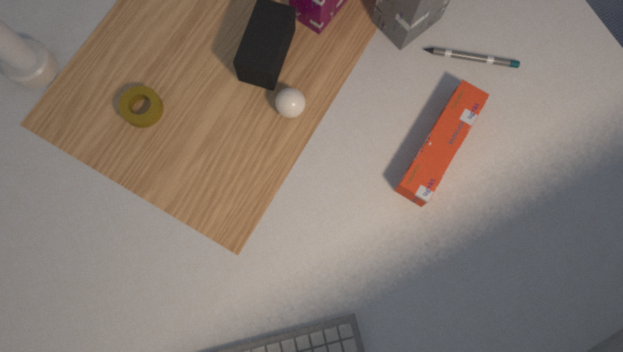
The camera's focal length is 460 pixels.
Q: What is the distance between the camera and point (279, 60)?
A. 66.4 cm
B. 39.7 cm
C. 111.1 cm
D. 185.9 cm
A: A
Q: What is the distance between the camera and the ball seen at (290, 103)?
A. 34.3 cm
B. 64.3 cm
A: B
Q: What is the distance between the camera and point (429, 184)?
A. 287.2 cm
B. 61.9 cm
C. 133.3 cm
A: B
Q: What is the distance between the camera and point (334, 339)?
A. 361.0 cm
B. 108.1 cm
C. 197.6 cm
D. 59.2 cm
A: D
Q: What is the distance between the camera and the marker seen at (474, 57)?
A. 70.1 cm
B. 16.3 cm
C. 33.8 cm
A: A
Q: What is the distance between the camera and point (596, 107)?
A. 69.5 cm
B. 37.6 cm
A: A
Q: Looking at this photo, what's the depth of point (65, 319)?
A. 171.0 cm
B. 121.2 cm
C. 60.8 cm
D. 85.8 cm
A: C
